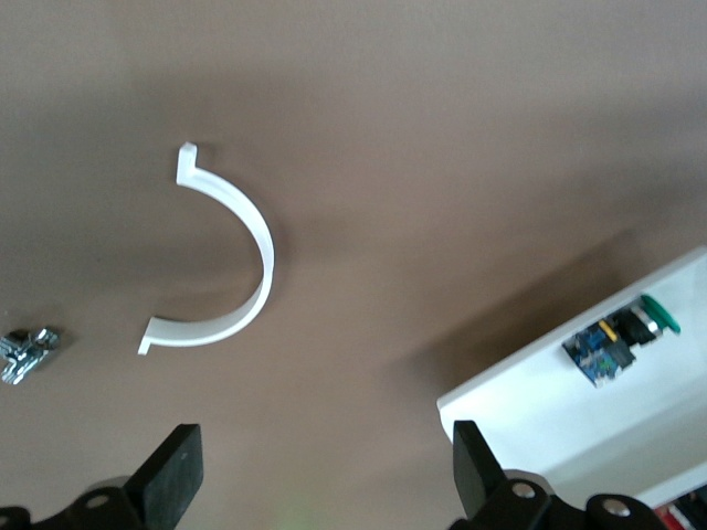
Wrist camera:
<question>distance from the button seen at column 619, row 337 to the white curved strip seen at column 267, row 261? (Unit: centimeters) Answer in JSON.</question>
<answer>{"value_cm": 28.4}</answer>
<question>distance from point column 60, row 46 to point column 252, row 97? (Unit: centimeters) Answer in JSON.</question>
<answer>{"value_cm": 12.6}</answer>
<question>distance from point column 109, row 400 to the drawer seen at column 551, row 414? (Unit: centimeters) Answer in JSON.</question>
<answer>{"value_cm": 44.5}</answer>
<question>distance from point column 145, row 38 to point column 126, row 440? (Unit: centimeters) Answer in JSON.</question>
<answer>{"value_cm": 39.9}</answer>
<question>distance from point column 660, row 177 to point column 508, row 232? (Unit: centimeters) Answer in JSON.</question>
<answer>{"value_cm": 14.3}</answer>
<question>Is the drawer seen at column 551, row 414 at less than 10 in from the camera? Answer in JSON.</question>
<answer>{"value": false}</answer>
